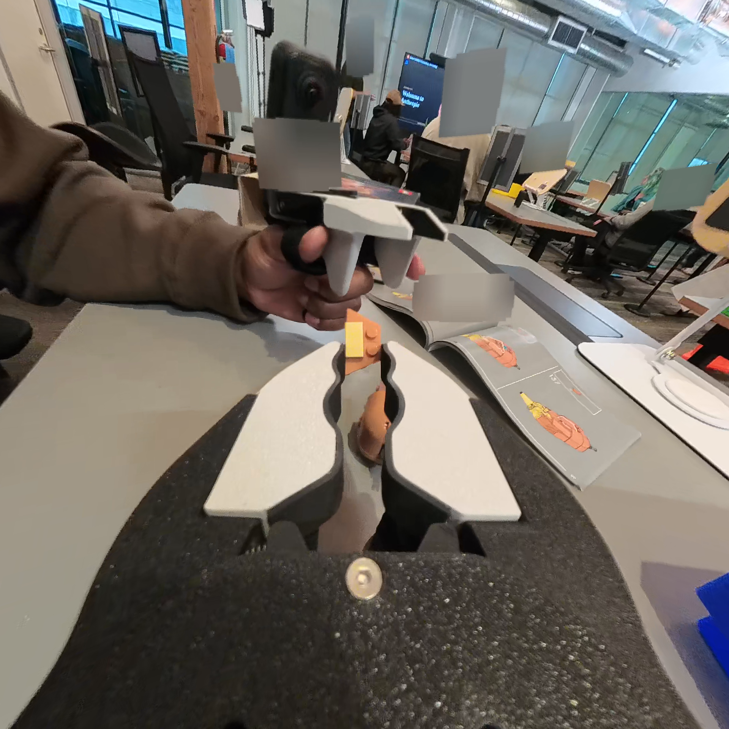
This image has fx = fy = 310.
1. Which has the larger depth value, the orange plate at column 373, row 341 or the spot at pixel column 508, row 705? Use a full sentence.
In terms of distance to the camera, between the orange plate at column 373, row 341 and the spot at pixel column 508, row 705 the larger belongs to the orange plate at column 373, row 341.
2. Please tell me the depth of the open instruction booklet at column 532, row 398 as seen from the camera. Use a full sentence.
The camera depth at the open instruction booklet at column 532, row 398 is 294 millimetres.
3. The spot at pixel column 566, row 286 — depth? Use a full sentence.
The estimated depth of the spot at pixel column 566, row 286 from the camera is 630 millimetres.
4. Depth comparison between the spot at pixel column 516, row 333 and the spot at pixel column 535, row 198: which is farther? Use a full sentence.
Between the spot at pixel column 516, row 333 and the spot at pixel column 535, row 198, the object deeper in the scene is the spot at pixel column 535, row 198.
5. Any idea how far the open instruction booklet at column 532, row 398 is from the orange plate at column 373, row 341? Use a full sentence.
A string stretched from the open instruction booklet at column 532, row 398 to the orange plate at column 373, row 341 would measure 226 millimetres.
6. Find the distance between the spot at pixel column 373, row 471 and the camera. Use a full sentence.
From where the picture was taken, the spot at pixel column 373, row 471 is about 210 millimetres away.
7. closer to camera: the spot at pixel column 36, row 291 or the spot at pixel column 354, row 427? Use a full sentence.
The spot at pixel column 36, row 291 and the spot at pixel column 354, row 427 differ in depth, and the closer of them is the spot at pixel column 354, row 427.
